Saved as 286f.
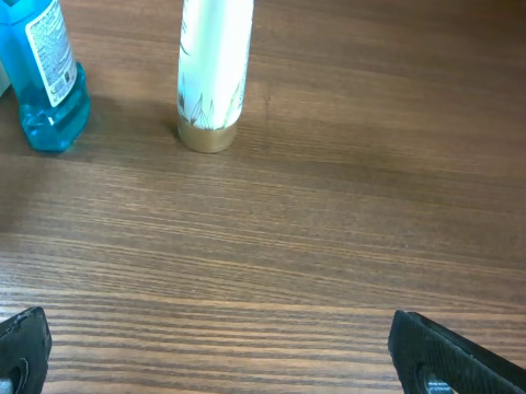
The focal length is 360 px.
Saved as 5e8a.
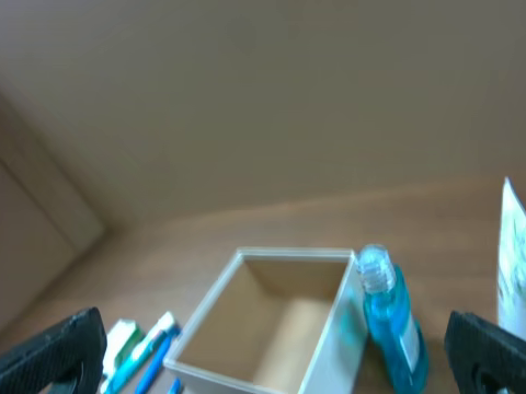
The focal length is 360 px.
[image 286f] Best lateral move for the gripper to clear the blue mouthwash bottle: right.
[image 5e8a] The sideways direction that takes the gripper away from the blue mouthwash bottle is left.
